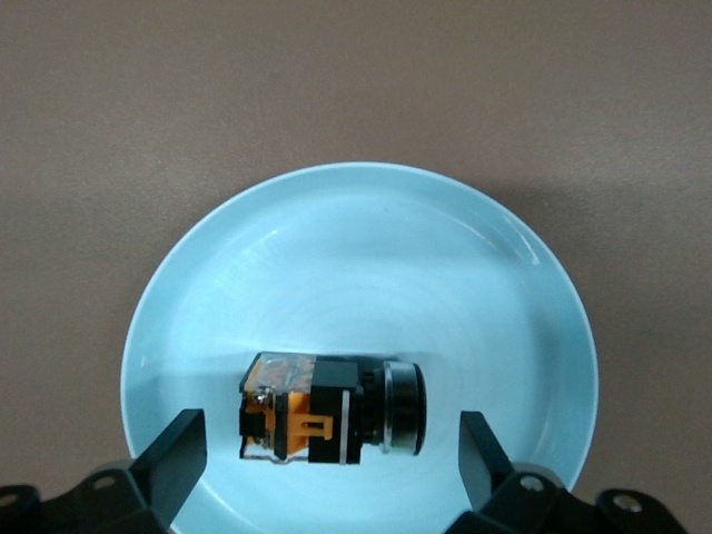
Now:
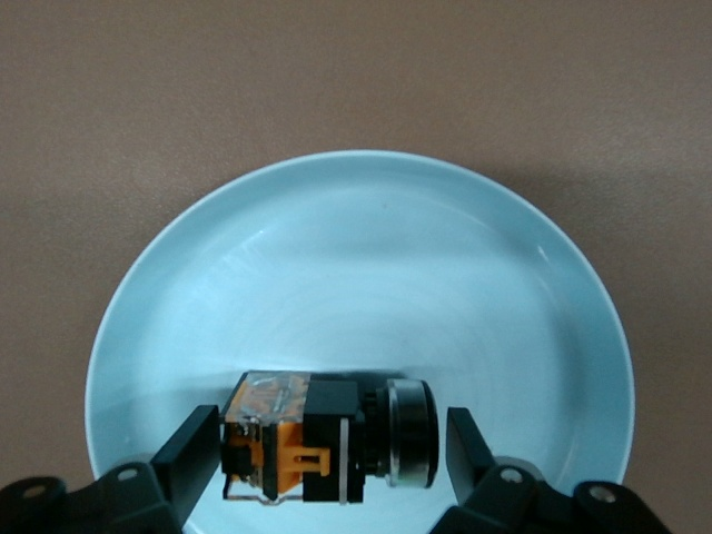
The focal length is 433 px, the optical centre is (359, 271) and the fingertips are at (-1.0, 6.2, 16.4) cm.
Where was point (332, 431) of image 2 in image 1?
[335, 402]
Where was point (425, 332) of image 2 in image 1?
[418, 322]
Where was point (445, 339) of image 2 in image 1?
[436, 330]
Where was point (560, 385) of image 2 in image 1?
[536, 373]
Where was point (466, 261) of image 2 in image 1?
[457, 262]
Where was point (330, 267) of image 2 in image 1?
[337, 263]
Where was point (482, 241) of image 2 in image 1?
[470, 245]
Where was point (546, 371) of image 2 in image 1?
[525, 360]
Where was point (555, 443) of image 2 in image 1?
[531, 423]
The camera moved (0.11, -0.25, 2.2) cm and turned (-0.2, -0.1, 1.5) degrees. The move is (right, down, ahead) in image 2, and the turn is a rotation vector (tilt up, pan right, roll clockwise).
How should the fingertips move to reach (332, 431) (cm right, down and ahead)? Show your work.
Match in image 1: (335, 402)
Lens distortion: small
With the camera's turn undone = (335, 402) rotated by (0.2, 0.1, -1.5) degrees = (339, 401)
Disparity in y = 401 - 431 = -30 px
Pixels from centre = 401 - 271 = 130 px
Depth = (focal length * move down - pixels from centre * move ahead) / disparity = (433 * (-0.25) - 130 * 2.2) / (-30) = (-108.25 - 286) / (-30) = -394.25 / (-30) = 13.1 cm
Right of the camera = (x - centre x) * depth / focal length = (332 - 359) * 13.1 / 433 = -0.8 cm
Down from the camera = (y - centre y) * depth / focal length = (431 - 271) * 13.1 / 433 = 4.8 cm
From the fingertips = (right, down, depth) - fingertips = (-0.8, 4.8, 13.1) - (-1.0, 6.2, 16.4) = (0.2, -1.4, -3.3) cm
Is that point where the fingertips would close? maybe
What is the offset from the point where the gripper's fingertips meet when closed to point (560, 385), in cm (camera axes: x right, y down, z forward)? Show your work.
Match in image 1: (536, 373)
Lens distortion: small
With the camera's turn undone = (536, 373) rotated by (0.2, 0.1, -1.5) degrees = (539, 367)
Disparity in x = 539 - 560 = -21 px
Pixels from centre = 539 - 359 = 180 px
Depth = (focal length * move right - pixels from centre * move ahead) / disparity = (433 * 0.11 - 180 * 2.2) / (-21) = (47.63 - 396) / (-21) = -348.37 / (-21) = 16.6 cm
Right of the camera = (x - centre x) * depth / focal length = (560 - 359) * 16.6 / 433 = 7.7 cm
Down from the camera = (y - centre y) * depth / focal length = (385 - 271) * 16.6 / 433 = 4.4 cm
From the fingertips = (right, down, depth) - fingertips = (7.7, 4.4, 16.6) - (-1.0, 6.2, 16.4) = (8.7, -1.8, 0.2) cm
Is that point where the fingertips would close? no
